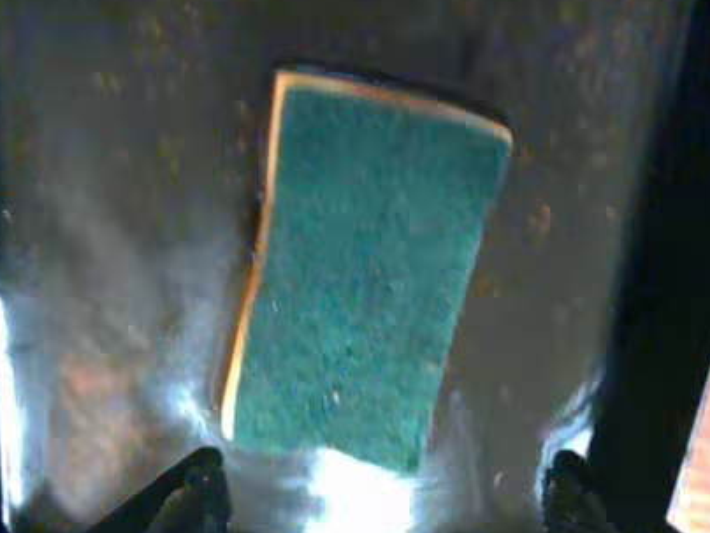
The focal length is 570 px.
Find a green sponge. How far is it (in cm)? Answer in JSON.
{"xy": [387, 160], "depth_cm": 12.4}
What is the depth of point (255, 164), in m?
0.149
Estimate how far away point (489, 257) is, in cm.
16.2
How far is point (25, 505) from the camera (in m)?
0.169
